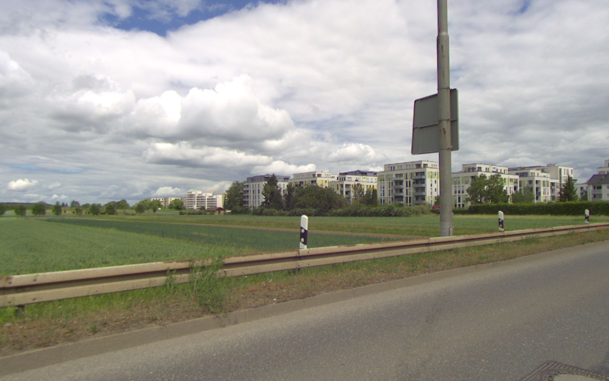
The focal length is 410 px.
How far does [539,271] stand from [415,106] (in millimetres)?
5124

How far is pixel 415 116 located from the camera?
11.7 m

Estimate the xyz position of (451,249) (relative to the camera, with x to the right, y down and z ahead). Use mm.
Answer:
(3554, 1373, 10093)

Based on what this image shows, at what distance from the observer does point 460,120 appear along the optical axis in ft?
34.6

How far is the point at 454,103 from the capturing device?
1064 centimetres

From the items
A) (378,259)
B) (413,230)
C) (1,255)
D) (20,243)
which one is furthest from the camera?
(413,230)

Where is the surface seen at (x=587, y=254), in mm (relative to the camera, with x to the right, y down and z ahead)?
(8048, 1754, 12030)

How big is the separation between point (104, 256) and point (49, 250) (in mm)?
6897

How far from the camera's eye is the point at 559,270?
913 centimetres

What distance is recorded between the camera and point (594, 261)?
35.1ft

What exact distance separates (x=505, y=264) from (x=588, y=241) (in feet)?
22.0

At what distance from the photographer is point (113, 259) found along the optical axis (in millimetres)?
17682

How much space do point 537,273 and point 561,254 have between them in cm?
396

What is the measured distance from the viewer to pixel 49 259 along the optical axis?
56.0ft

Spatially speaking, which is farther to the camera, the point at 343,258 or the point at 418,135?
the point at 418,135

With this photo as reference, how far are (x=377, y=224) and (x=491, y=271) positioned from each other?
4945cm

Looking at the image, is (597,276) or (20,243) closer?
(597,276)

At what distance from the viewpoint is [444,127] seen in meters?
10.4

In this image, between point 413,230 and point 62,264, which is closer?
point 62,264

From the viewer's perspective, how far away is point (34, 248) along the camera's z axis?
24.1 meters

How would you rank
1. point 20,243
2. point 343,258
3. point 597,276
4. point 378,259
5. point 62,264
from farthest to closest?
point 20,243
point 62,264
point 597,276
point 378,259
point 343,258

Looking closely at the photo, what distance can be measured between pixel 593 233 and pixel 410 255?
36.6ft

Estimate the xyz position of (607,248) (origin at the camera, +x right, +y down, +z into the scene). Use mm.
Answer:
(9724, 1795, 13584)
